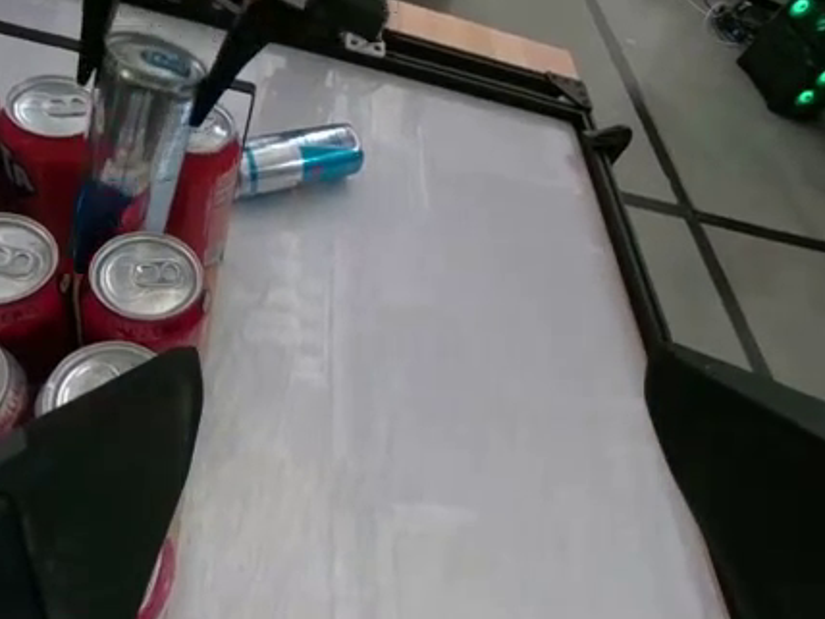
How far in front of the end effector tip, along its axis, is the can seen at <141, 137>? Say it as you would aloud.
Twenty-two centimetres
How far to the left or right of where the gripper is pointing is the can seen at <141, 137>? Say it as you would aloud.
Left by twelve centimetres
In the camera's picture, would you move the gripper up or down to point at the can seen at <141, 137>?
Up
